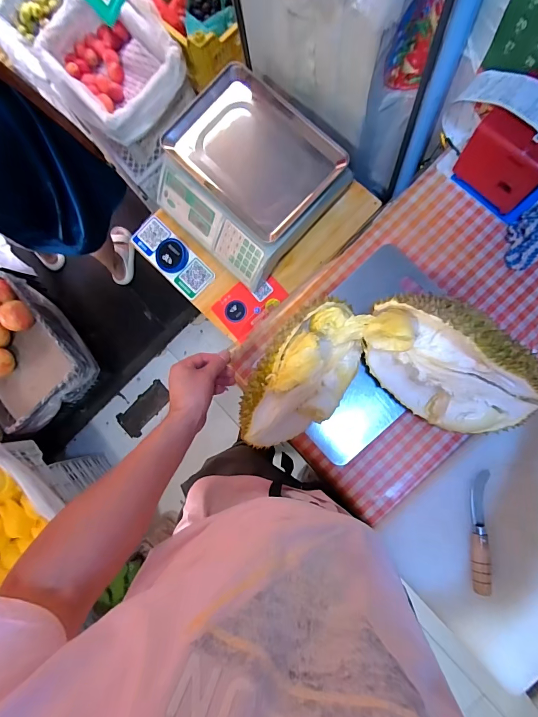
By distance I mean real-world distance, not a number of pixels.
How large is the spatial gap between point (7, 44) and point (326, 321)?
5.387ft

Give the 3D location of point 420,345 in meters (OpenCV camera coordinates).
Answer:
(0.219, -0.017, 0.517)

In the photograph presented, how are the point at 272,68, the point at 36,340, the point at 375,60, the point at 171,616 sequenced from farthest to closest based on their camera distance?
the point at 36,340
the point at 272,68
the point at 375,60
the point at 171,616

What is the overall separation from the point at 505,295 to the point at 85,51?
1357 mm

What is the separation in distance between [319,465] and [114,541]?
346 mm

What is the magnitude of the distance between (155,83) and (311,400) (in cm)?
101.1

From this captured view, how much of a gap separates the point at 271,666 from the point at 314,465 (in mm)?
404

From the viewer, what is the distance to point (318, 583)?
1.030ft

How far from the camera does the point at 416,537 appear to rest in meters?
0.563

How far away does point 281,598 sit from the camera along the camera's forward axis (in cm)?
26.9

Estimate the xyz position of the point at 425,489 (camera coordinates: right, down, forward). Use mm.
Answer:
(257, 216, 570)

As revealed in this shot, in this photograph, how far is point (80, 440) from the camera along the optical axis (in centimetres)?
159.1

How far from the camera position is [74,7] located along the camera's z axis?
1084mm

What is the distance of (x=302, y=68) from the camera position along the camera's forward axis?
760 millimetres

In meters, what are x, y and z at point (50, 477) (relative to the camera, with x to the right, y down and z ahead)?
(-0.736, 0.405, 1.174)

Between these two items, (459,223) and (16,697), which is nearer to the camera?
(16,697)

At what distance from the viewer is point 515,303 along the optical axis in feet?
2.028

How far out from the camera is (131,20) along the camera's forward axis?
1.056 m

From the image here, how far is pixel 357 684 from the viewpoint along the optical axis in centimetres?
22.3

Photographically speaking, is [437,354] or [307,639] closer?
[307,639]

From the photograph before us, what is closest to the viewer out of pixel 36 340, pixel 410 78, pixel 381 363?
pixel 381 363

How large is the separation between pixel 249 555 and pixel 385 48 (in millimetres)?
798
